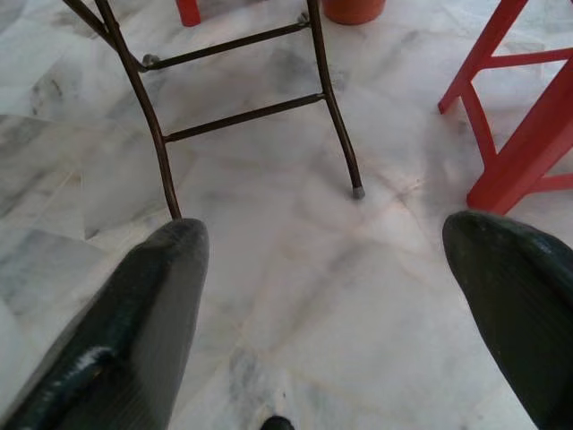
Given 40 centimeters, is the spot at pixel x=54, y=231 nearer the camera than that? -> no
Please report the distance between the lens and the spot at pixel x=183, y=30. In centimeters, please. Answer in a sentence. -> That's 103.7 centimeters.
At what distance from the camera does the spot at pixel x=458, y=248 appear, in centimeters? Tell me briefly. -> Depth: 9.5 centimeters.
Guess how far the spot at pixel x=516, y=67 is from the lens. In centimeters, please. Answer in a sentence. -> It's about 86.6 centimeters away.
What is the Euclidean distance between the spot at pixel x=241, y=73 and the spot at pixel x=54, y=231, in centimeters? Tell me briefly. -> Somewhere around 59.0 centimeters.
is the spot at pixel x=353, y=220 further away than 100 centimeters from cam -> no
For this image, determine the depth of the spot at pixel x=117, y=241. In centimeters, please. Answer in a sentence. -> It's roughly 82.6 centimeters from the lens.
